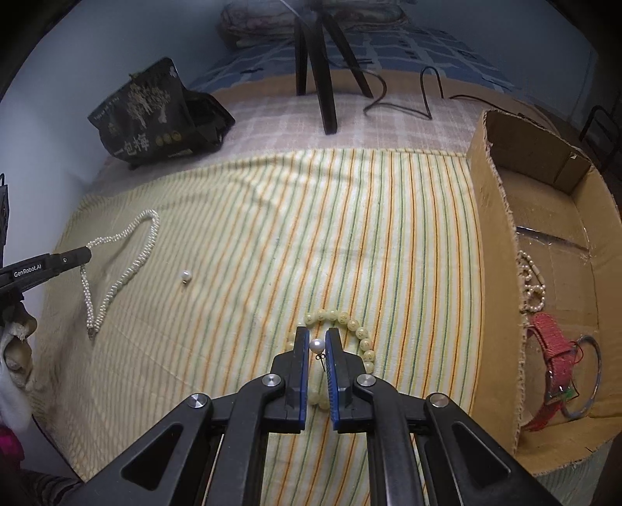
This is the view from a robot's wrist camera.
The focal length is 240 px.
Question: depth of pixel x=261, y=313
In inches, please. Round it. Return JSON.
Answer: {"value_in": 6}

Question: Which one's nearer, pixel x=255, y=399 or the cardboard box near x=494, y=249? Return JSON.
Answer: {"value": "pixel x=255, y=399"}

Question: the depth at pixel x=357, y=384 in inches? Round it. Return JSON.
Answer: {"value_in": 3}

Question: What's farther from the viewpoint: pixel x=310, y=221 or pixel x=152, y=125? Return JSON.
Answer: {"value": "pixel x=152, y=125"}

Question: How far away from the viewer does pixel x=406, y=108 sit in inches? Round it. Return JSON.
Answer: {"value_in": 9}

Question: In this picture, how far from the camera is pixel x=446, y=308 in inches? Round it. Return JSON.
Answer: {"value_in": 6}

Question: Measure how far pixel x=357, y=384 and the cardboard box near x=494, y=249 are from each other. In inches, please. Round it. Return JSON.
Answer: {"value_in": 5}

